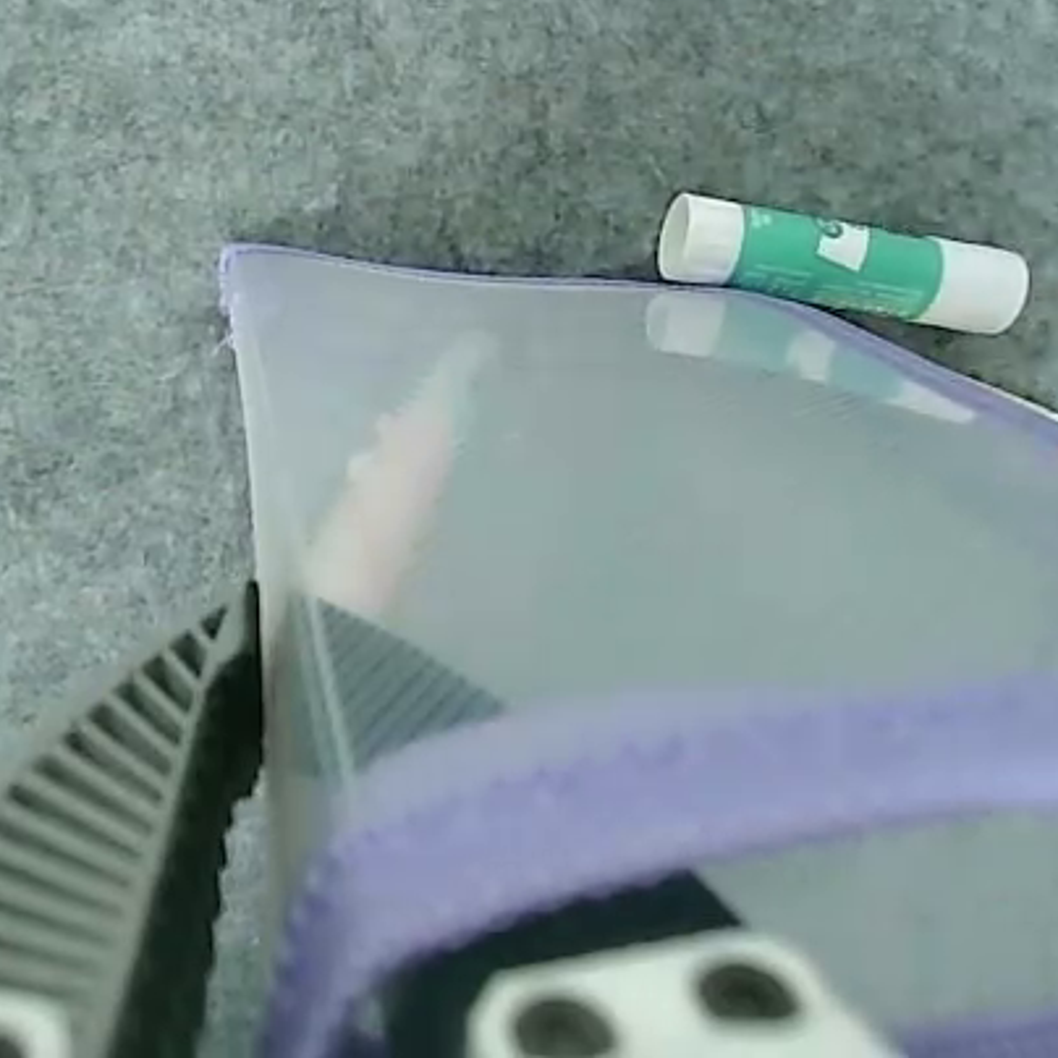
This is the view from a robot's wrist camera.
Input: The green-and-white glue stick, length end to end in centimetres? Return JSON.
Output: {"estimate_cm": 8.4}
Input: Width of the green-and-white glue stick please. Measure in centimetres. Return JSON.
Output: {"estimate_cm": 1.9}
